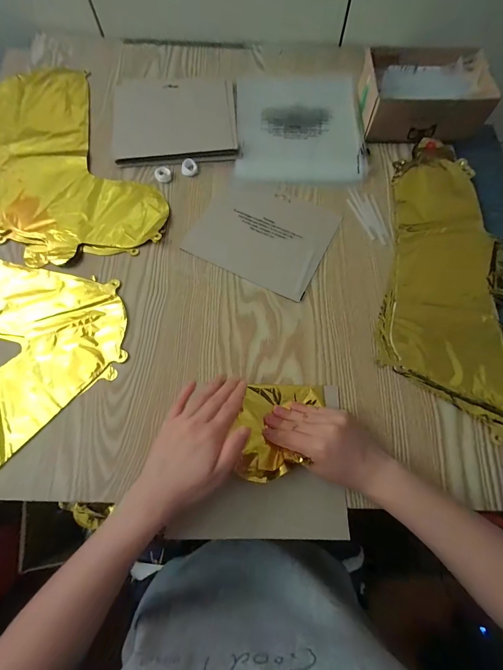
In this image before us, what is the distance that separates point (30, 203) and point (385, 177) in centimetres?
55.3

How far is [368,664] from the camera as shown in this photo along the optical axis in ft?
0.688

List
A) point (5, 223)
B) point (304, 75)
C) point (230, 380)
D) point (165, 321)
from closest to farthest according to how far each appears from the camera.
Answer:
point (230, 380)
point (165, 321)
point (5, 223)
point (304, 75)

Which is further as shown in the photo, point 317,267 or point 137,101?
point 137,101

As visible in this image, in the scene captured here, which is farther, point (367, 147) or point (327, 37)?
point (327, 37)

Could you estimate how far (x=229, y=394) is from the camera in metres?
0.339

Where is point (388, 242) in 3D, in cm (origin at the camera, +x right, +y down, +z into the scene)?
(20.1, -13.5, 46.0)

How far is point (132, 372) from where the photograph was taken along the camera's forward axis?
400 millimetres

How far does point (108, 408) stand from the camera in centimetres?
38.4

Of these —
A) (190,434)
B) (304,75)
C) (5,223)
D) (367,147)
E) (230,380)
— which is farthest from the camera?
(304,75)

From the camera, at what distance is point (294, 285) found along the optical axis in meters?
0.436

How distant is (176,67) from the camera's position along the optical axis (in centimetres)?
59.2

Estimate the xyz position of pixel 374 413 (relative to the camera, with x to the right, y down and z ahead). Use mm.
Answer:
(148, 95, 380)

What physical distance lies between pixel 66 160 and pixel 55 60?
0.865ft

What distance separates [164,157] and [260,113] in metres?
0.185

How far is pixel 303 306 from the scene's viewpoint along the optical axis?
1.404 ft

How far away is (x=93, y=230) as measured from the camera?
46.9cm

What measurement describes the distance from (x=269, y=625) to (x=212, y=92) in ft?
2.417

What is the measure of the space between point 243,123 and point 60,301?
0.414 metres

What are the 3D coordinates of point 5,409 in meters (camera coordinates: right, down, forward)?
(-0.299, 0.091, 0.382)

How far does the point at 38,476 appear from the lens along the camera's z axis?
360 mm

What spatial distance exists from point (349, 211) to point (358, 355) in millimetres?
230

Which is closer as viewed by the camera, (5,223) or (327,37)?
(5,223)
